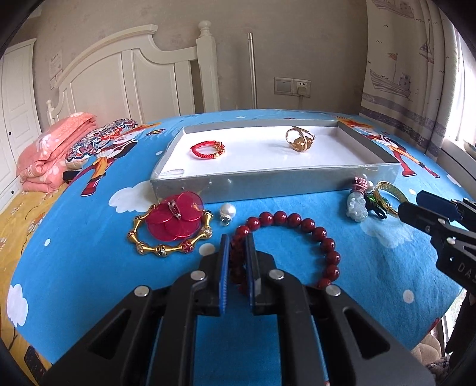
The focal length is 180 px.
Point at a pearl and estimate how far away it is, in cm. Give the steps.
Location: (227, 209)
Edges: (220, 221), (232, 204)
Span in the image = √((232 − 220)² + (221 − 204)²) = 21 px
Real span ≈ 1.7 cm
Depth = focal length × real span ÷ span in the image = 180 × 1.7 ÷ 21 = 14.6 cm
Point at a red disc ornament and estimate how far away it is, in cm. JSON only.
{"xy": [175, 217], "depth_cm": 13.3}
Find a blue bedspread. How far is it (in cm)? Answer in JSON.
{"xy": [386, 249], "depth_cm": 11.1}
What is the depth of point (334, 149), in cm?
25.5
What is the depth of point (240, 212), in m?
0.162
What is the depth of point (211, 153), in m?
0.254
